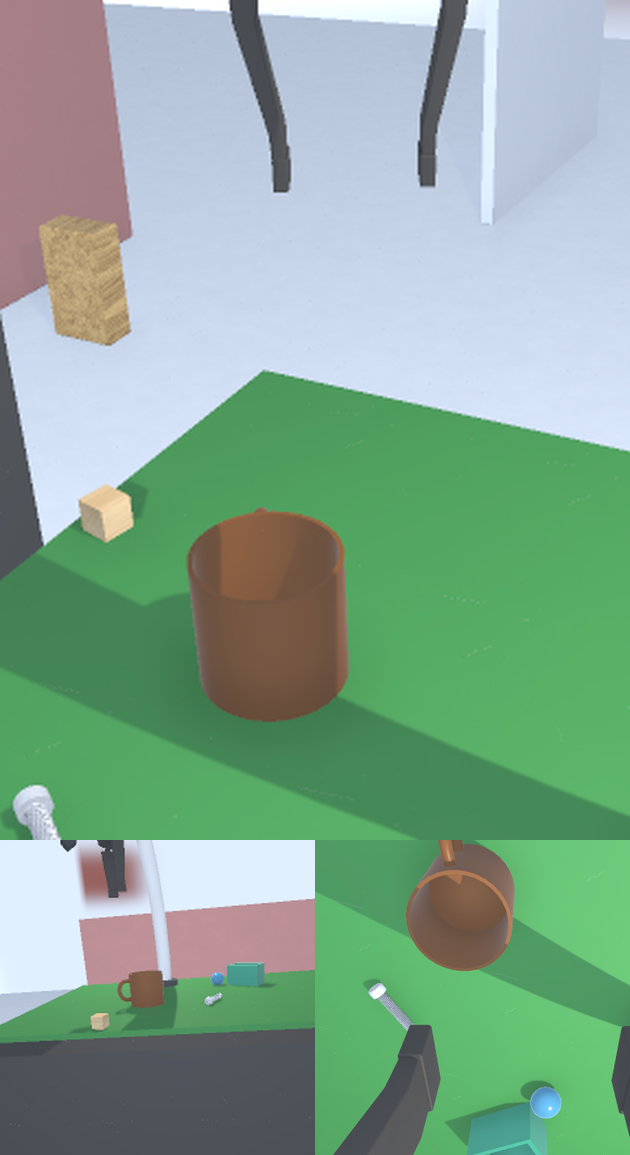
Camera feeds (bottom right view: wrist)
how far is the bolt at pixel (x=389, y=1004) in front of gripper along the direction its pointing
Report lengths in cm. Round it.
27 cm
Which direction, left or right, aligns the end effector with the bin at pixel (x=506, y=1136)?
Left
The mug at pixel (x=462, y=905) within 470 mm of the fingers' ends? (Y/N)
Y
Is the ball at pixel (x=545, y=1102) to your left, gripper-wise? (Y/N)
N
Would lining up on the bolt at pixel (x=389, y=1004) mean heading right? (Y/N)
N
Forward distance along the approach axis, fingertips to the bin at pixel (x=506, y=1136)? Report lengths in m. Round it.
0.23 m
